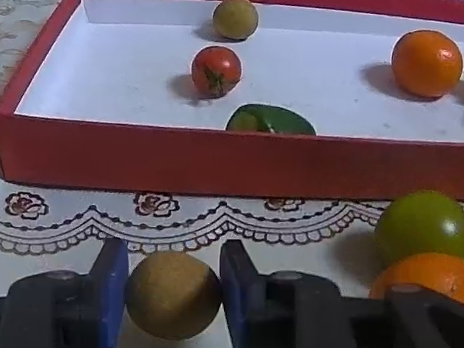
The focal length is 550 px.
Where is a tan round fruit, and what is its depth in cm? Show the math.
Position in the image: (172, 294)
Edges: (167, 341), (181, 251)
Span in the image = √((181 - 167)² + (341 - 251)²) = 91 px
Real span ≈ 2.2 cm
Depth = focal length · real span / span in the image = 550 · 2.2 / 91 = 13.3 cm
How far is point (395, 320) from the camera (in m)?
0.084
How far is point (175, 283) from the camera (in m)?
0.125
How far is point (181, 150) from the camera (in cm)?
20.9
